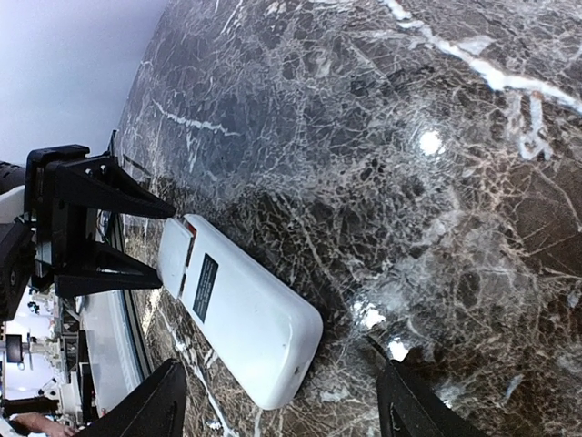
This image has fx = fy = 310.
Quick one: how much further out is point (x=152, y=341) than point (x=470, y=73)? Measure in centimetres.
19.4

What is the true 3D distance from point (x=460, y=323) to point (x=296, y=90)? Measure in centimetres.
13.3

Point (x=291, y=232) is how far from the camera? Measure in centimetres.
14.6

